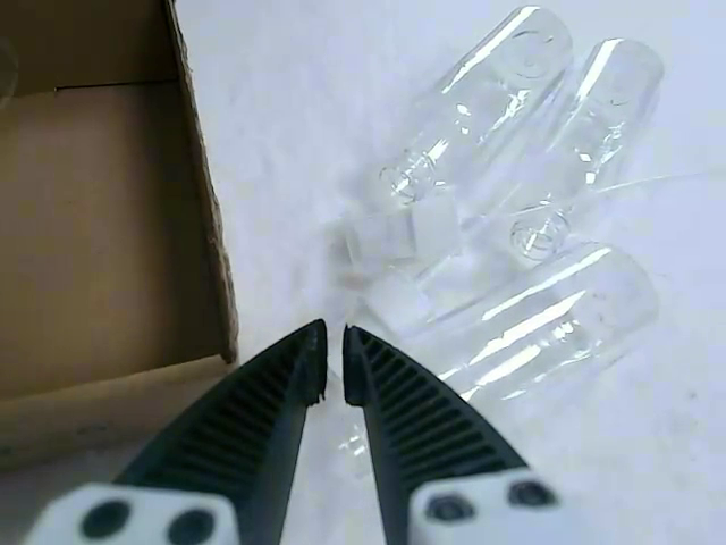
* **3D distance between the surface at 558,269 and the surface at 548,378:** 2 in
* **farther of the surface at 453,232 and the surface at 687,195:** the surface at 687,195
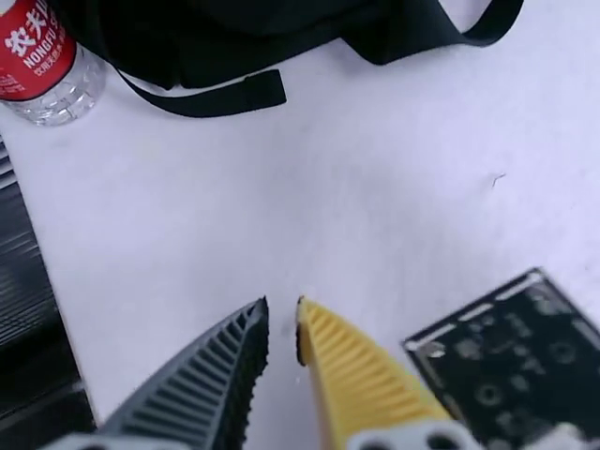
* **3D distance between the surface at 438,258 and the surface at 199,168:** 6 in
* **farther of the surface at 337,114 and the surface at 382,367:** the surface at 337,114
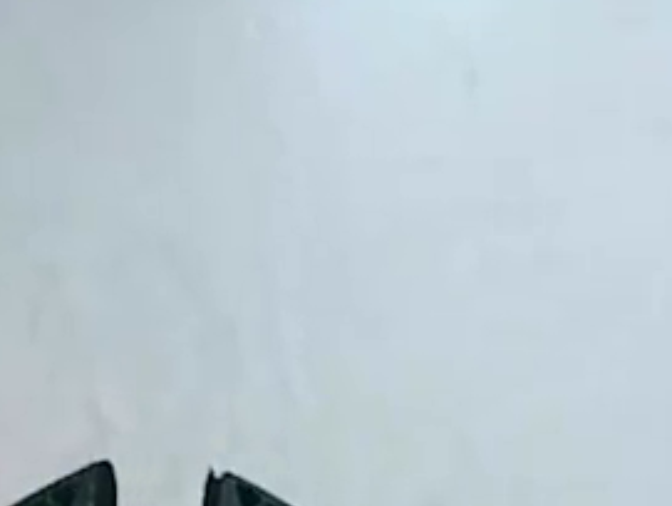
* **3D distance between the surface at 536,107 and the surface at 174,301:** 6 in
* **farther of the surface at 459,412 and the surface at 35,95:** the surface at 35,95
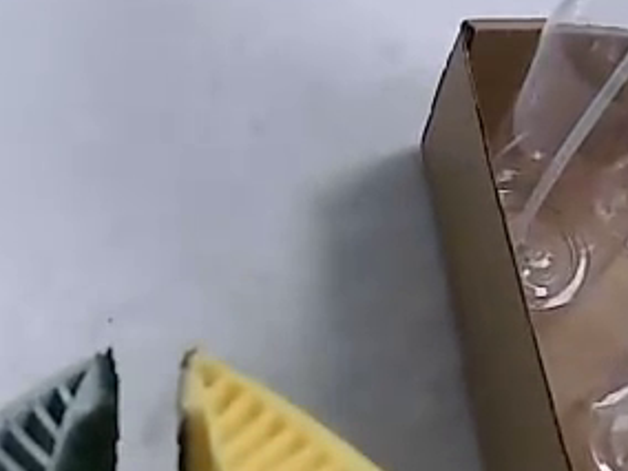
* **3D distance between the surface at 525,56 and the box at 461,202:** 2 in
* **farther of the surface at 173,237 and the surface at 407,51:** the surface at 407,51
